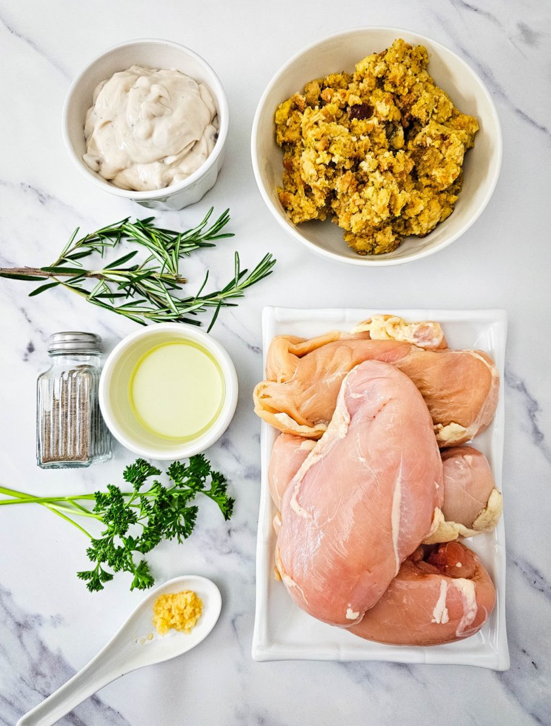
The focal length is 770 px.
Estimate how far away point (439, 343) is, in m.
0.55
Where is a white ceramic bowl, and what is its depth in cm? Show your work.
Pixel: (347, 59)
Edge pixels: (256, 116), (499, 164)
Size in pixels = sqrt((499 - 256)^2 + (164 - 116)^2) = 248 px
Actual size: about 16.8 cm
Distance from the camera = focal length * actual size / size in pixels = 770 * 16.8 / 248 = 52.2 cm
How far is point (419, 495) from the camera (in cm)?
50.1
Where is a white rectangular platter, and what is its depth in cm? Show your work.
Pixel: (490, 548)
Edge pixels: (356, 658), (414, 310)
Size in pixels = sqrt((414 - 356)^2 + (658 - 310)^2) = 353 px
Actual size: about 25.4 cm
Distance from the camera = focal length * actual size / size in pixels = 770 * 25.4 / 353 = 55.4 cm
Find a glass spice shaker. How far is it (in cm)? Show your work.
Pixel: (71, 404)
Edge pixels: (69, 467), (72, 331)
Size in pixels = sqrt((72 - 69)^2 + (467 - 331)^2) = 136 px
Actual size: about 9.9 cm
Distance from the camera = focal length * actual size / size in pixels = 770 * 9.9 / 136 = 56.1 cm
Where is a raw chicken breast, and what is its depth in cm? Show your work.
Pixel: (361, 496)
Edge pixels: (319, 618), (400, 371)
Size in pixels = sqrt((400 - 319)^2 + (618 - 371)^2) = 260 px
Actual size: about 16.9 cm
Distance from the camera = focal length * actual size / size in pixels = 770 * 16.9 / 260 = 50.0 cm
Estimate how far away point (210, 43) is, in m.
0.59
